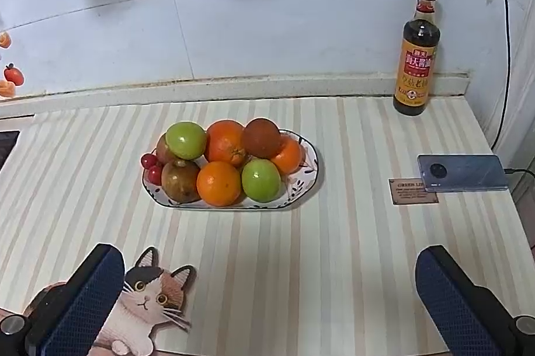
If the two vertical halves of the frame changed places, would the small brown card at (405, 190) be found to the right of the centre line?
no
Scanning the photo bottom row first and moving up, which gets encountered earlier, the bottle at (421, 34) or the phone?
the phone
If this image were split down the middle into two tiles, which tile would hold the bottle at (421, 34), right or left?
right
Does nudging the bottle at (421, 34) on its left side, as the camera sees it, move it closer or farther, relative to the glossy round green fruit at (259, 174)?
farther
